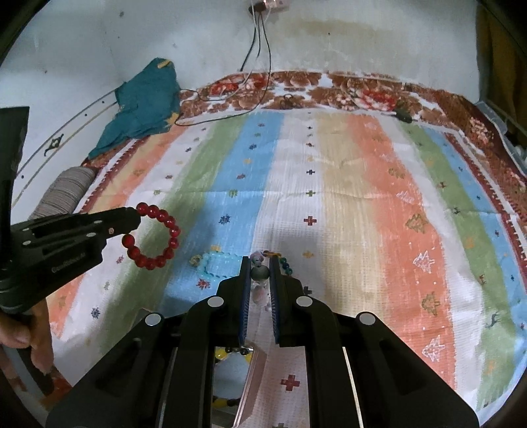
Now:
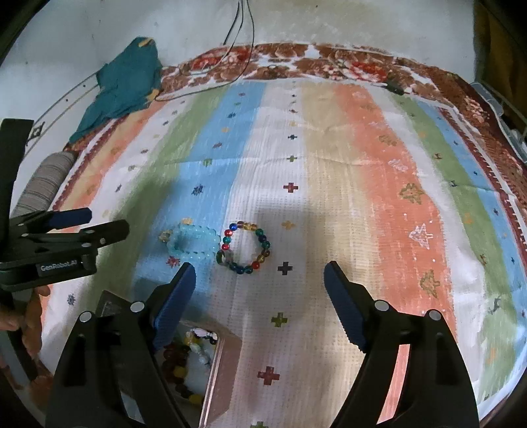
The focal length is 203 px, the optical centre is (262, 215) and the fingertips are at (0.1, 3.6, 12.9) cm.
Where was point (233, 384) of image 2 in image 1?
[258, 392]
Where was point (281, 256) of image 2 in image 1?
[302, 281]
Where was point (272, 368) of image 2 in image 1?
[293, 376]
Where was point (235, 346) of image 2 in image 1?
[263, 357]
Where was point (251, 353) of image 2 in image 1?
[275, 364]
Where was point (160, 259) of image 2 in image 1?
[190, 281]
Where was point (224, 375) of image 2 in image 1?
[254, 382]
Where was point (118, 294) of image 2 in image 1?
[149, 310]
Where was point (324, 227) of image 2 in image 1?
[339, 256]
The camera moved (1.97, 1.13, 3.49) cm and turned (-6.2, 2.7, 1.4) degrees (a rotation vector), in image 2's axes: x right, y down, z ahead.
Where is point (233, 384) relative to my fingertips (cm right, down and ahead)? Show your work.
In image 1: (258, 392)
Lens distortion: too large to triangulate
Depth: about 14.2 cm
Right of the camera: about -2.8 cm
Down from the camera: about 16.2 cm
From the fingertips = (right, down, depth) - fingertips = (-2.8, 16.2, 14.2) - (0.1, 3.6, 12.9) = (-2.9, 12.6, 1.3) cm
Is that point where the fingertips would close? no
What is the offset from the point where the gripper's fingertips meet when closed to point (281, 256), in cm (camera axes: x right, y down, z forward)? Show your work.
In image 1: (302, 281)
Lens distortion: too large to triangulate
Depth: about 22.4 cm
Right of the camera: about 2.0 cm
Down from the camera: about 4.7 cm
From the fingertips = (right, down, depth) - fingertips = (2.0, 4.7, 22.4) - (0.1, 3.6, 12.9) = (1.9, 1.1, 9.5) cm
Is that point where the fingertips would close? no
